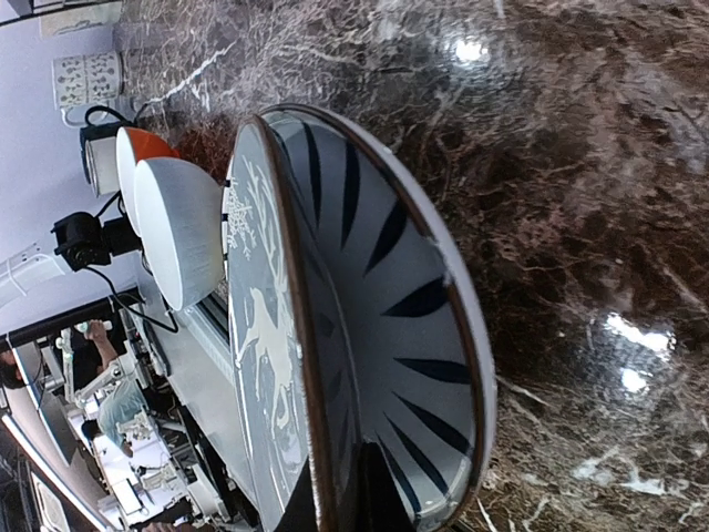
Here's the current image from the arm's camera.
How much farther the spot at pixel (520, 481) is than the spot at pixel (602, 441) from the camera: 1.4 in.
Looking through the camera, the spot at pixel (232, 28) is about 8.7 in away.
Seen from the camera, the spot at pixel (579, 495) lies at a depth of 5.0 in.
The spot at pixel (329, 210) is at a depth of 5.3 in.
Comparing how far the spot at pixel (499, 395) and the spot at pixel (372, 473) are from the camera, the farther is the spot at pixel (499, 395).
